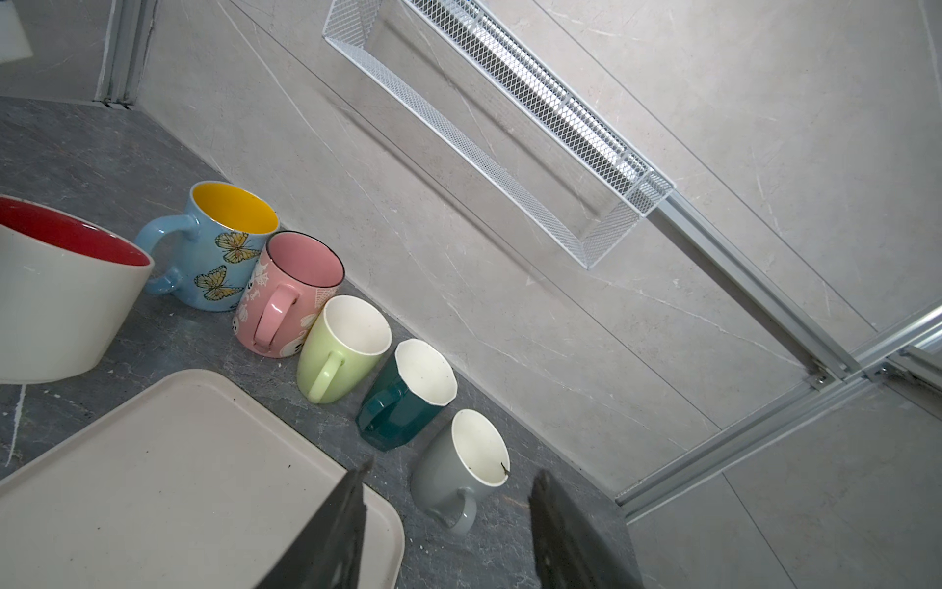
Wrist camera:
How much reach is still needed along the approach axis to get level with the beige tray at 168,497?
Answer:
9.6 cm
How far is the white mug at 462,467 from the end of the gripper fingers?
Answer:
25.6 cm
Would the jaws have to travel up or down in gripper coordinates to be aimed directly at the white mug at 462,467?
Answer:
Down
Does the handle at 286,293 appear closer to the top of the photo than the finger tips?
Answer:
Yes
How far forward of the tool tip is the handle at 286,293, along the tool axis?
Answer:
21.9 cm
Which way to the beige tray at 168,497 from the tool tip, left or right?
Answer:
Left
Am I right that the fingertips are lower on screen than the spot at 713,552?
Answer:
No
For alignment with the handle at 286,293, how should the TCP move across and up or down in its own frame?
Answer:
16.2 cm left, then 5.2 cm down
